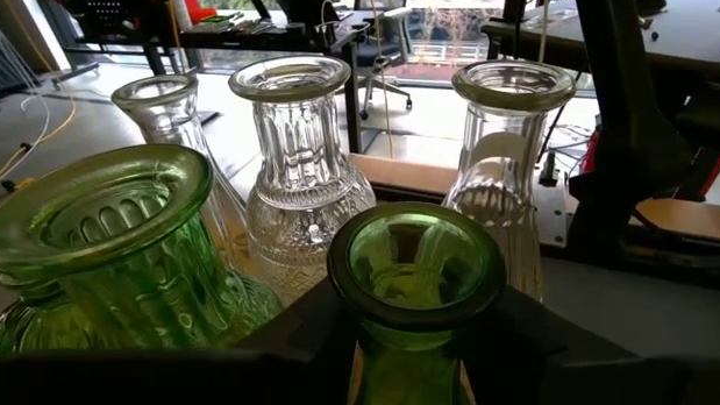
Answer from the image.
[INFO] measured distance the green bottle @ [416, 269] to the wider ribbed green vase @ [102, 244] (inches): 2.8
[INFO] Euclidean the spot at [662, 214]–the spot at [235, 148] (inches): 96.3
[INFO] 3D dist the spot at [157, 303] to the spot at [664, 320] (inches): 19.0
